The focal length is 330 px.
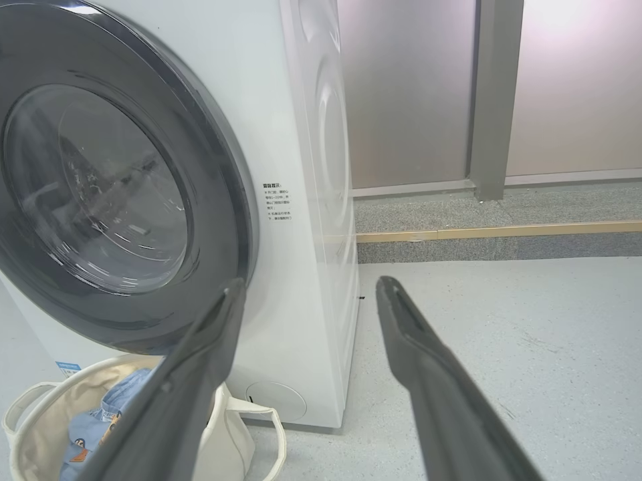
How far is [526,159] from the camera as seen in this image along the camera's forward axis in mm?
1154

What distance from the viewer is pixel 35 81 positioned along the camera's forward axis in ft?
1.23

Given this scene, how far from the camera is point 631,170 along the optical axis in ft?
3.58

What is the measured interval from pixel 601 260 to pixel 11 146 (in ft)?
4.56

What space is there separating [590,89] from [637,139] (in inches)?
9.21

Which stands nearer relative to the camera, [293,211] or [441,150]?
[293,211]

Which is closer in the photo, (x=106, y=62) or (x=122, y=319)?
(x=106, y=62)

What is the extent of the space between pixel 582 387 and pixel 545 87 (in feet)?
2.96

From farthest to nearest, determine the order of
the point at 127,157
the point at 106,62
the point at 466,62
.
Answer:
the point at 466,62 → the point at 127,157 → the point at 106,62

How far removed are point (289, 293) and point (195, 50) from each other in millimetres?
309

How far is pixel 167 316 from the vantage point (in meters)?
0.47

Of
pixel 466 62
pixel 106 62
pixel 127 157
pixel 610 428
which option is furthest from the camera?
pixel 466 62

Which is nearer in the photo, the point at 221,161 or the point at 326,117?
the point at 221,161

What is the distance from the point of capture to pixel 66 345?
0.62 meters

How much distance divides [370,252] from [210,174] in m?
0.81

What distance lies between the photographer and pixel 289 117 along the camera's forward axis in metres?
0.35

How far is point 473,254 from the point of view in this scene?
106.2 centimetres

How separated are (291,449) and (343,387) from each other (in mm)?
145

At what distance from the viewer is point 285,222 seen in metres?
0.40

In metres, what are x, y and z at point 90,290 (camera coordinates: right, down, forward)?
(-0.373, 0.081, 0.512)

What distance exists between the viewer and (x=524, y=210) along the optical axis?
1.08 m

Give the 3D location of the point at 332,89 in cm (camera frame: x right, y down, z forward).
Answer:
(1.8, -26.0, 56.4)

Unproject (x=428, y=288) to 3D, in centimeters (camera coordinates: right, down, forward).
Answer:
(31.2, 14.3, 97.4)
